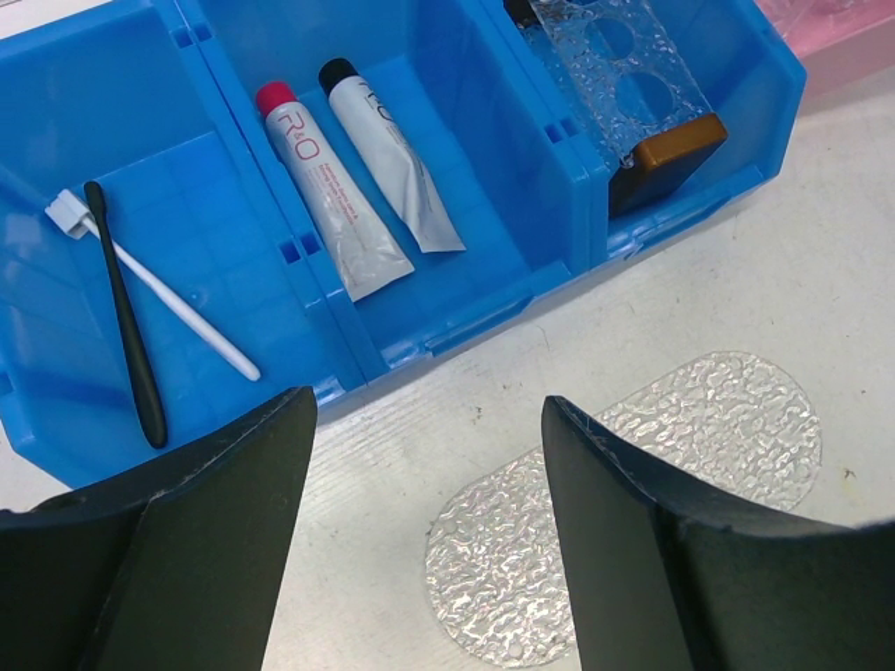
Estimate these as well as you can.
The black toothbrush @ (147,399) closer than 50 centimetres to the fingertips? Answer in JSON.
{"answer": true}
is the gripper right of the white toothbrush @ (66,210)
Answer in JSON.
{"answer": true}
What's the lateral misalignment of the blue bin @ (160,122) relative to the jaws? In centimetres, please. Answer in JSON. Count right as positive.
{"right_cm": -18.5}
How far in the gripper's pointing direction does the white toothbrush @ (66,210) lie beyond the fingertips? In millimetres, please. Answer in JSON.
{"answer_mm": 203}
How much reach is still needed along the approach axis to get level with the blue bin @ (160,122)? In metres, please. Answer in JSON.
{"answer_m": 0.252}
